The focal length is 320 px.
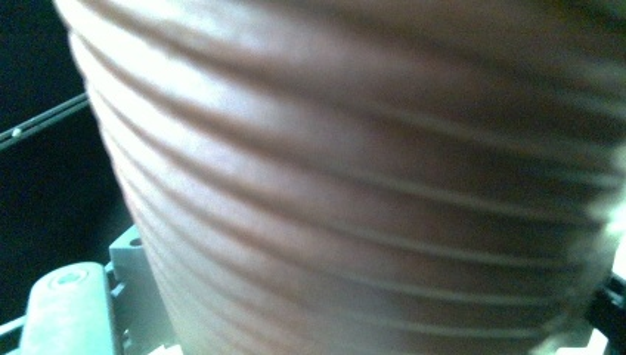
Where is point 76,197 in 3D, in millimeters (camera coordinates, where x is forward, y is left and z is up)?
(1142, 848, -73)

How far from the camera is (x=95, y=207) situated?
117.7cm

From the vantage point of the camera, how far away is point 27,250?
1.039 meters

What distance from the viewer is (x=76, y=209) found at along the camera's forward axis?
3.737 ft

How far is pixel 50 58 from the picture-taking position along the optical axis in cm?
109.1

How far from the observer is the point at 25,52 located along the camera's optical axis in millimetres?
1045

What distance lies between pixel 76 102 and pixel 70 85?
65 mm

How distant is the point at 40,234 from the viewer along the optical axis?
1067 millimetres

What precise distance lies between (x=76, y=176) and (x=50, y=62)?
15.58 inches

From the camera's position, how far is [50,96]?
1.083 m

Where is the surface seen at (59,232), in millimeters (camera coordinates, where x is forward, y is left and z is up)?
(1102, 875, -193)

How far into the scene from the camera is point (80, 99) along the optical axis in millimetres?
1134

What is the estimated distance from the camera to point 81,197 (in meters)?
1.155

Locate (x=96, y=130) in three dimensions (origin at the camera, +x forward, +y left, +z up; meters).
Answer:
(1.195, 0.809, 0.173)
